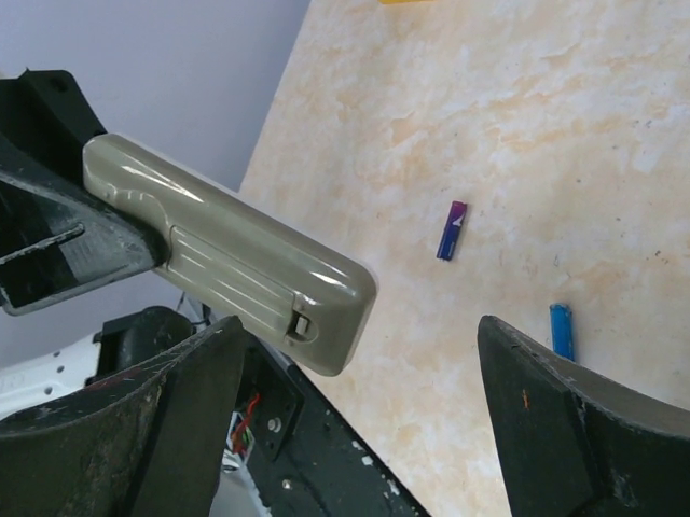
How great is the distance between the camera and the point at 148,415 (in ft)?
0.279

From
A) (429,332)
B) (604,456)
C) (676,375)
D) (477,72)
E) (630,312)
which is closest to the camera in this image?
(604,456)

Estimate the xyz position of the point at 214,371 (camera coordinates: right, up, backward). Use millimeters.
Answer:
(-33, -29, -120)

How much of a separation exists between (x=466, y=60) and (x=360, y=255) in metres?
0.184

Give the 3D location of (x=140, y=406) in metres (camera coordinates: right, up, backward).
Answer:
(-0.036, -0.026, -0.083)

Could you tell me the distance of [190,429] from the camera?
0.105 metres

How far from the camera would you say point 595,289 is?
0.795ft

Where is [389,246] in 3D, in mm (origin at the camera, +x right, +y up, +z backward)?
(38, 10, -390)

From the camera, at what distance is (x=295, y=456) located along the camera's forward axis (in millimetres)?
413

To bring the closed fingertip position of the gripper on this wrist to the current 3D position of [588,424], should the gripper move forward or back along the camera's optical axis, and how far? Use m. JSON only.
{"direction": "back", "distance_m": 0.075}

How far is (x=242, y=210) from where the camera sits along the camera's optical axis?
16.9 centimetres

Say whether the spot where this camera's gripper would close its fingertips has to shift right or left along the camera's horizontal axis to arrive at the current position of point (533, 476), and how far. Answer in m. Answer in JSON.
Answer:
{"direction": "right", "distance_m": 0.036}

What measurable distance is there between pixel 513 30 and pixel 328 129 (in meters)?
0.237

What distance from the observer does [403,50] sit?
0.446 metres

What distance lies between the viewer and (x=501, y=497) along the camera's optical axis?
0.255 metres

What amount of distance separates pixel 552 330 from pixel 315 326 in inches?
5.91

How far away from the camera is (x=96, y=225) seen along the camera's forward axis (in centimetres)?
18.3

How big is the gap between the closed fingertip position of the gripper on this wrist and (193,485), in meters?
0.065

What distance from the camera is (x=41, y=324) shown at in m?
0.673

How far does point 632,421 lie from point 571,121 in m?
0.259

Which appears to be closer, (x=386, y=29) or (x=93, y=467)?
(x=93, y=467)

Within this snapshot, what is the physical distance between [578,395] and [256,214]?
0.121 meters

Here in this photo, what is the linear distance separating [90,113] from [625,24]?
0.984 ft

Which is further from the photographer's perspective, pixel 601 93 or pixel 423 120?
pixel 423 120

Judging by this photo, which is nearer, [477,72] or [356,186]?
[477,72]

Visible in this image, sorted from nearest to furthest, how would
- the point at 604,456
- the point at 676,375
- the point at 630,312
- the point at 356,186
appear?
1. the point at 604,456
2. the point at 676,375
3. the point at 630,312
4. the point at 356,186

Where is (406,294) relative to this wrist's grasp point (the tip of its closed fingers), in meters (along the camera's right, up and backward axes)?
(0.043, -0.006, -0.209)
